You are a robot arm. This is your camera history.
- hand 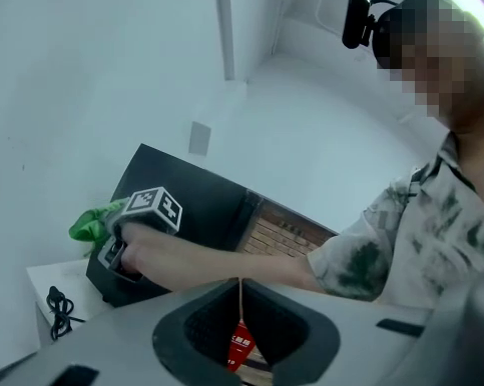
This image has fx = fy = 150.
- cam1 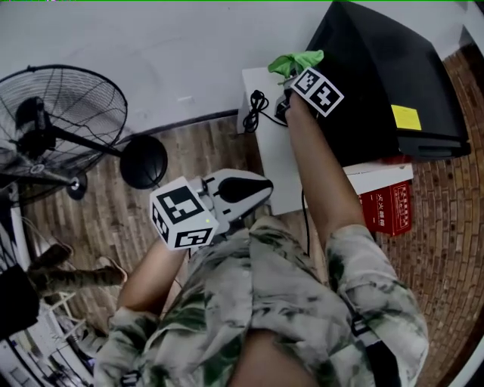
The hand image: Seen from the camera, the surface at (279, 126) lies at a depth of 120 cm.
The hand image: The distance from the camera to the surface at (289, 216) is 119 cm.
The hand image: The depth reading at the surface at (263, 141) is 117 cm.
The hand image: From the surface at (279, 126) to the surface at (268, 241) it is 95 cm.
